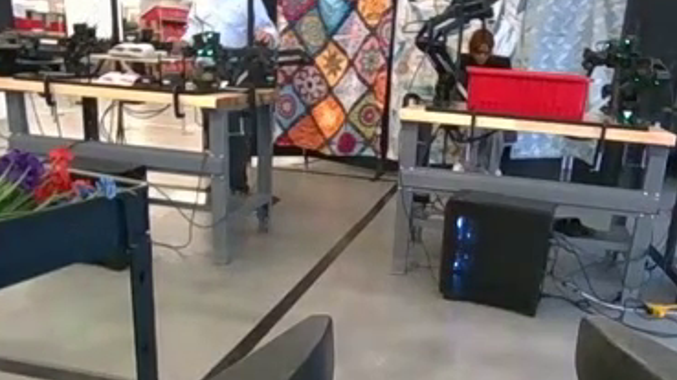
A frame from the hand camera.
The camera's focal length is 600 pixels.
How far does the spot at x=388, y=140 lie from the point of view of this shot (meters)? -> 4.968 m
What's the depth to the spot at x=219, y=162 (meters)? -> 2.885 m
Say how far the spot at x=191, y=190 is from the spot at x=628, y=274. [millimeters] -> 2235 mm
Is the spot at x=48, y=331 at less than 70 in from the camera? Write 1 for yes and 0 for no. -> 0
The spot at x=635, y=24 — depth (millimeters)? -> 3112 mm
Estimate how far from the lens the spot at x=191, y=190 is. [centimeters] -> 319.1 cm
